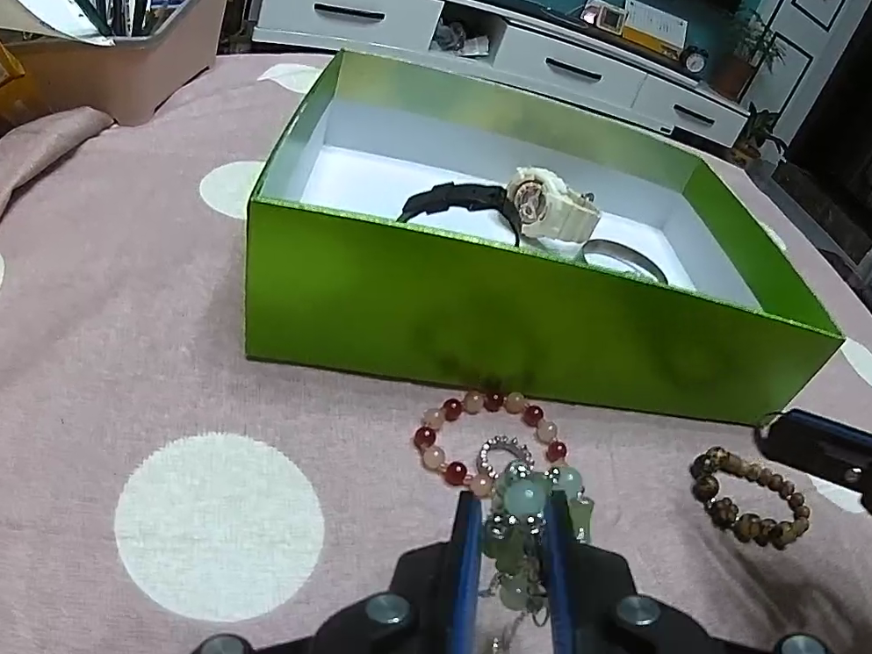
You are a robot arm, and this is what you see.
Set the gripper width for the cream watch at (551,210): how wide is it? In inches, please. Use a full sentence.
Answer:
Width-wise, the cream watch at (551,210) comes in at 1.5 inches.
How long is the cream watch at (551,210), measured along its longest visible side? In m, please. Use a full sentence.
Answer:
End to end, the cream watch at (551,210) spans about 0.061 metres.
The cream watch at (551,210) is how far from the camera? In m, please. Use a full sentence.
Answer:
The cream watch at (551,210) sits 0.311 metres from the camera.
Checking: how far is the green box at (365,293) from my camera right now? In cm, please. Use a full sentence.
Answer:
The green box at (365,293) lies at roughly 18.4 centimetres from the camera.
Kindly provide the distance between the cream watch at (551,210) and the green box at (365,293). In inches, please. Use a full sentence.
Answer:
The segment joining the cream watch at (551,210) and the green box at (365,293) has a length of 6.4 inches.
